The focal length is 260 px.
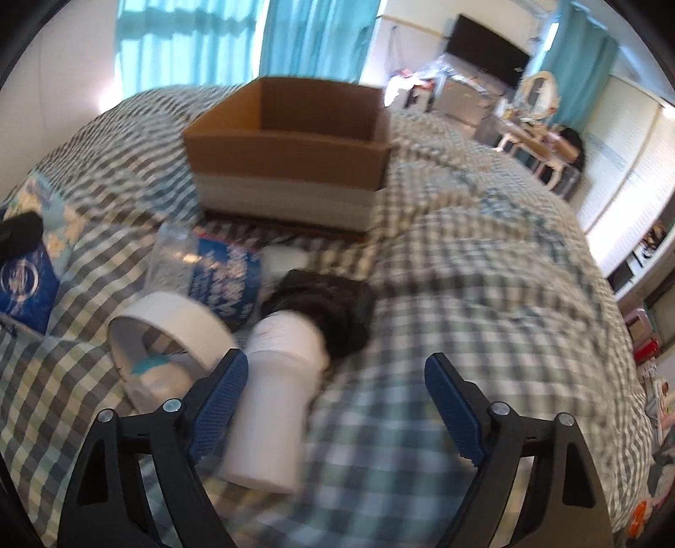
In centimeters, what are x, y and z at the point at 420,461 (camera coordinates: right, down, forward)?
(3.2, 6.9, 8.0)

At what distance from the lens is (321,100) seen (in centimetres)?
31.9

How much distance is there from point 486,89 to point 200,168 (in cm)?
249.5

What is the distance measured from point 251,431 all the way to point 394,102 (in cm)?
199.5

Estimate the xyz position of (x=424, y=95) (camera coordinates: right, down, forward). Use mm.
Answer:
(614, -1326, 1413)

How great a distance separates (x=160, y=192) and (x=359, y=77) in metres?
2.267

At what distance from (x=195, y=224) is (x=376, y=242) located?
19.2 cm

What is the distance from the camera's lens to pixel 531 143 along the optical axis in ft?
3.346

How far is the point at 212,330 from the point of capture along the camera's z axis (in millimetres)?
119

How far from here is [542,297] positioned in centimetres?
16.2

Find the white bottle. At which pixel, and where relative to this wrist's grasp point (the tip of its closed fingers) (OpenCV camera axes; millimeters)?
(274, 405), offset (-28, 17, -26)

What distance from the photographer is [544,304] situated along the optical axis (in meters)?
0.158

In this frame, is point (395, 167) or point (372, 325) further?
point (395, 167)

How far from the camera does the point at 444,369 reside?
92mm

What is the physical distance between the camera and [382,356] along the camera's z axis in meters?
0.148

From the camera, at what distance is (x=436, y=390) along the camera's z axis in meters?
0.093

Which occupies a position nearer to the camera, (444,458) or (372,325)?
(444,458)

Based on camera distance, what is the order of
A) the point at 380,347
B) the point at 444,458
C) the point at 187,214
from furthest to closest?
the point at 187,214
the point at 380,347
the point at 444,458
